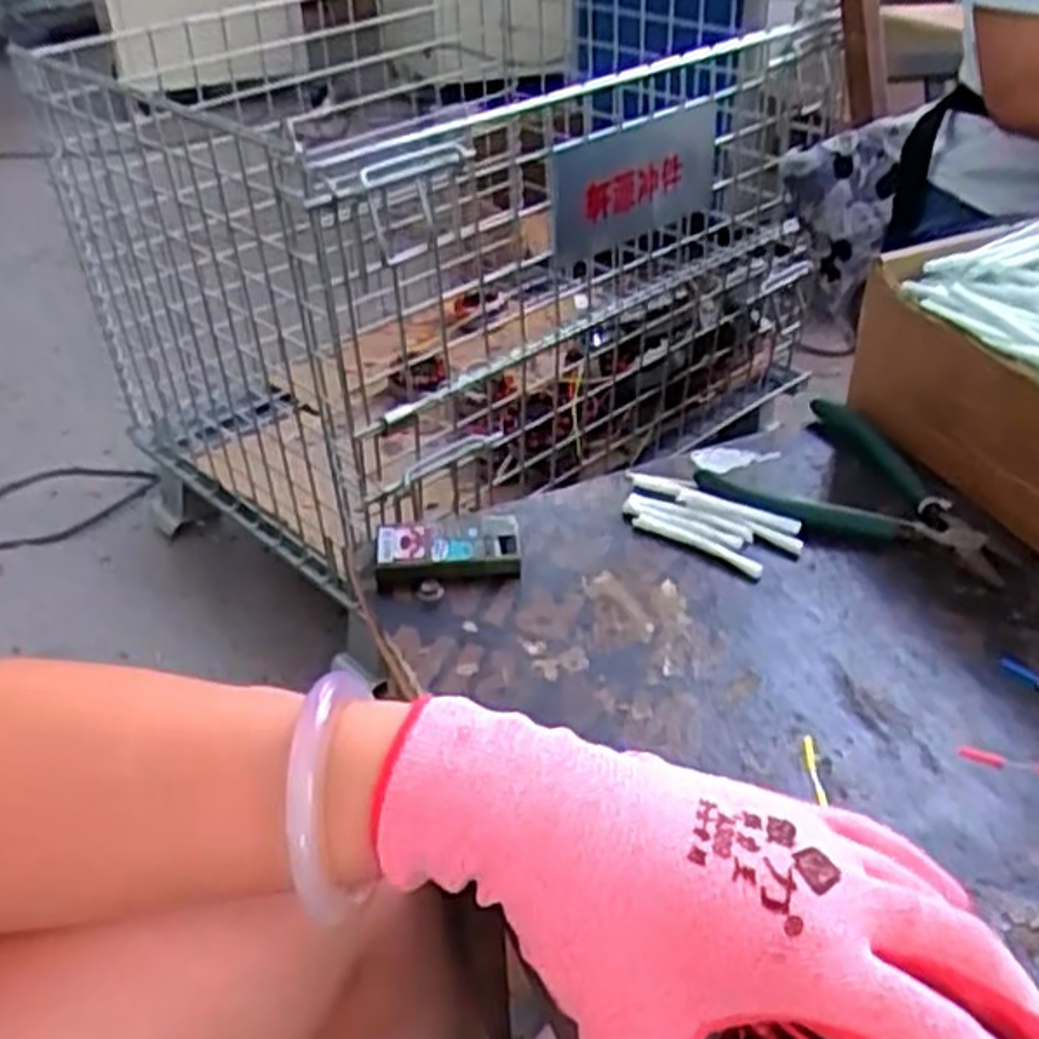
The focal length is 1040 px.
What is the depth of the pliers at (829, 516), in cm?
53.0
